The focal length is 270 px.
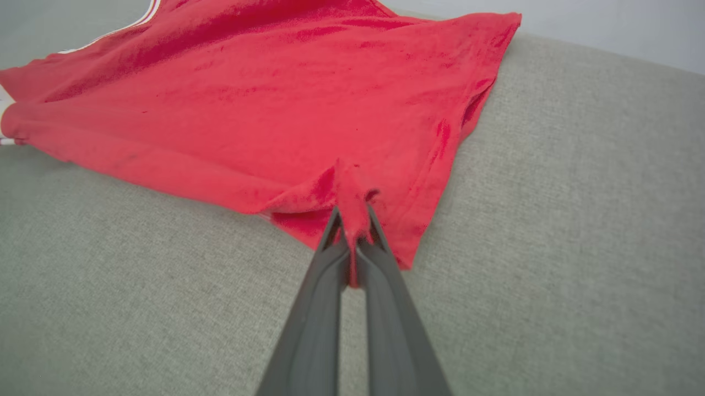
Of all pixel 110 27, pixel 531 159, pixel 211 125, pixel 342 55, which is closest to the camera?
pixel 531 159

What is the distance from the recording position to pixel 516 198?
0.553 ft

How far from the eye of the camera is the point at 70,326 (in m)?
0.163

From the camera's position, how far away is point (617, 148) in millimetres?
184

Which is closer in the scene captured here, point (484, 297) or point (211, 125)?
point (484, 297)

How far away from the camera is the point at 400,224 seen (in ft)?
0.522

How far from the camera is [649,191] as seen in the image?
16.6 cm

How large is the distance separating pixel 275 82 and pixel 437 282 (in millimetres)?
207

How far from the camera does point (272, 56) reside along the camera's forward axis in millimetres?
256

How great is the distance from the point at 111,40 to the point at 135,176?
22.3 centimetres

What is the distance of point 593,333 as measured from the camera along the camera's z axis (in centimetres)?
13.2

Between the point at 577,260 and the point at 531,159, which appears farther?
the point at 531,159

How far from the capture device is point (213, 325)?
0.151 meters

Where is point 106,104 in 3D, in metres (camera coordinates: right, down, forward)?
(-0.228, -0.084, 0.244)

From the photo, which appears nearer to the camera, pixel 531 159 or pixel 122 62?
pixel 531 159

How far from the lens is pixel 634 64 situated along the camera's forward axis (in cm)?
23.9

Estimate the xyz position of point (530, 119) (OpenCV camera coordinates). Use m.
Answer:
(0.136, -0.057, 0.201)

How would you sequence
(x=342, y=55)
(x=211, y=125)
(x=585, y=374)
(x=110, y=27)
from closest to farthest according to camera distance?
1. (x=585, y=374)
2. (x=211, y=125)
3. (x=342, y=55)
4. (x=110, y=27)

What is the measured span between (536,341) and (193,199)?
219 millimetres

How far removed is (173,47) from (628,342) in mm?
421

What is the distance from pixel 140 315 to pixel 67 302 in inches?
2.43

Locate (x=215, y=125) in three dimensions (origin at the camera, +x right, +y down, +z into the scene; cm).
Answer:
(-11.0, -5.6, 21.7)

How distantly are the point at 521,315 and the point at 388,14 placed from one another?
293 millimetres
